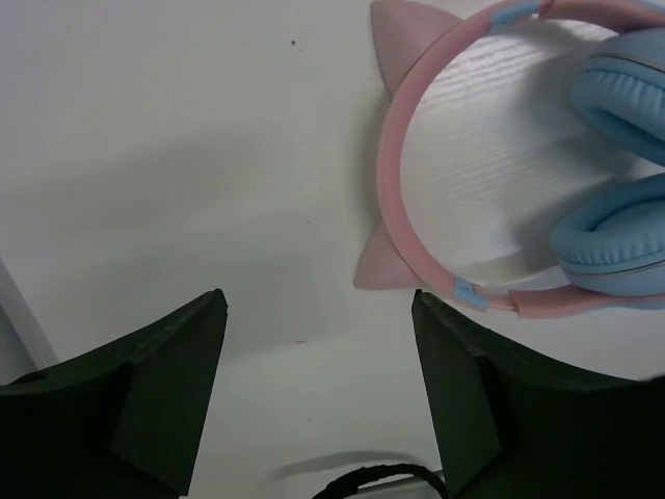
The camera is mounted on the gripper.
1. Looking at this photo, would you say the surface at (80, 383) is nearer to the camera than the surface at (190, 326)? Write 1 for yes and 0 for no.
1
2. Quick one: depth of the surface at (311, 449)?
About 12.3 inches.
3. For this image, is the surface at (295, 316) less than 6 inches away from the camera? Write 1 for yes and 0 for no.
0
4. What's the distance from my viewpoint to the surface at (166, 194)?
About 10.0 inches.
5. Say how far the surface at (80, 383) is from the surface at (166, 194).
About 8.0 inches.
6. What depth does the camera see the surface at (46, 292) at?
About 10.8 inches.
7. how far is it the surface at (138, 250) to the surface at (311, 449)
About 7.7 inches.
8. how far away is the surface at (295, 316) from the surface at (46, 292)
About 6.7 inches.
